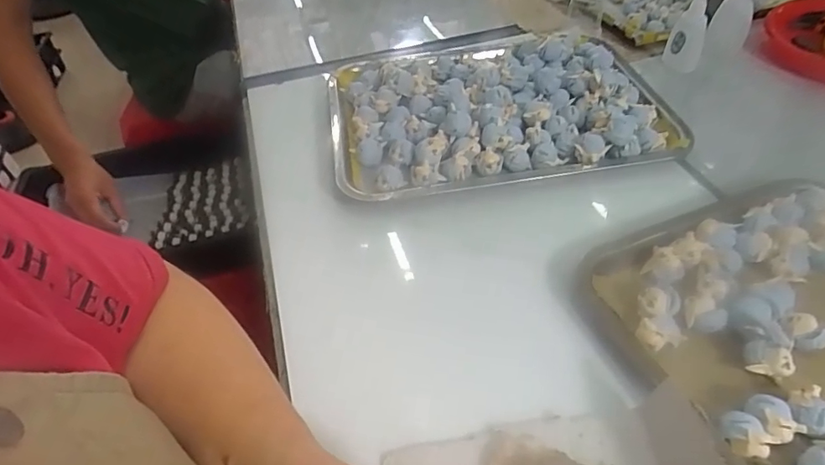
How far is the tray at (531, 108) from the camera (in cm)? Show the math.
Edge pixels: (336, 177), (690, 129)
True size ≈ 39.1 cm
Size in pixels = √((690 - 336)² + (177 - 129)²) = 357 px
Focal length ≈ 500 px
Distance from the camera = focal length × true size / size in pixels = 500 × 39.1 / 357 = 54.8 cm
